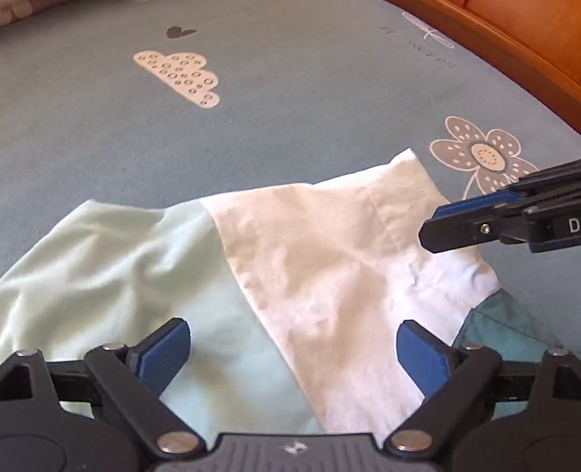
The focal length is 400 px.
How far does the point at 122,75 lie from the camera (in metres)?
0.377

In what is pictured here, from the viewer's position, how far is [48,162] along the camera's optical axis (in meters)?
0.289

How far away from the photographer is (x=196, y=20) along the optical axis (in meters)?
0.486

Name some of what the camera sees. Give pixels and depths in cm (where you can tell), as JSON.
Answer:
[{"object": "garment", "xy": [299, 288]}, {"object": "bed", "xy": [86, 128], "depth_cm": 32.1}]

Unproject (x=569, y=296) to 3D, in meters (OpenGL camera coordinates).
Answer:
(0.268, -0.058, -0.312)

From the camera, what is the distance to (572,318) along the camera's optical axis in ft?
0.970

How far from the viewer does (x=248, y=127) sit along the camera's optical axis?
0.357 metres

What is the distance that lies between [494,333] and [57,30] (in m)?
0.605

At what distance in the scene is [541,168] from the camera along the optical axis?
0.435 m

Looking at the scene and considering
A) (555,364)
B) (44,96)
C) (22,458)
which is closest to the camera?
(22,458)

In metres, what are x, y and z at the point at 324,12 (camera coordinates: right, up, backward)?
(0.054, 0.368, -0.580)

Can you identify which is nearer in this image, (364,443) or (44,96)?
(364,443)

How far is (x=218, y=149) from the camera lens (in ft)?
1.091

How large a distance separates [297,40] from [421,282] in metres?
0.404

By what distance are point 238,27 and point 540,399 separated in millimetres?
543

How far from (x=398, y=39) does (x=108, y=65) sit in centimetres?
43.9

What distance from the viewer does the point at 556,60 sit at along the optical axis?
52.7cm

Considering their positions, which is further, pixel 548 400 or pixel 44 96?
pixel 44 96
